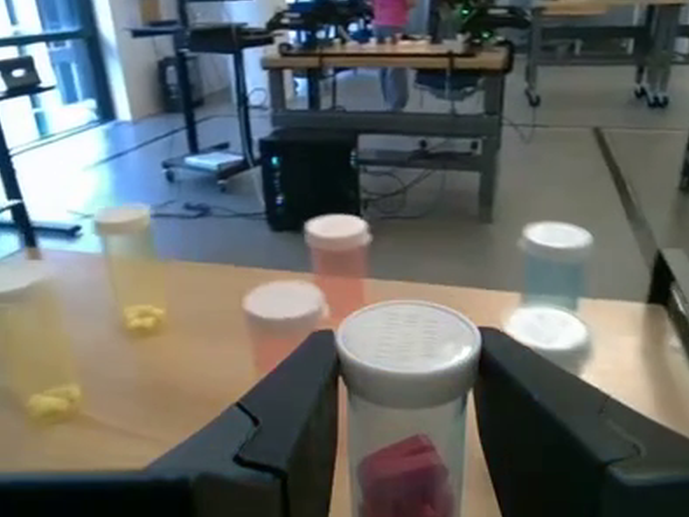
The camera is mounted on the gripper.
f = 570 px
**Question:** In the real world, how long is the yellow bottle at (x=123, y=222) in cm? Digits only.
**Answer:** 6.5

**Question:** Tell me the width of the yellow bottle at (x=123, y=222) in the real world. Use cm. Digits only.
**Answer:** 2.2

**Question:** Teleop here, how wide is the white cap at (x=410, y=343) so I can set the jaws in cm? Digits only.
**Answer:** 2.4

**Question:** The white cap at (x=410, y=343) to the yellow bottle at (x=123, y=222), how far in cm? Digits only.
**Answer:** 19.9

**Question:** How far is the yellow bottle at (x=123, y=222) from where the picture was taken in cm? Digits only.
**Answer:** 25.9

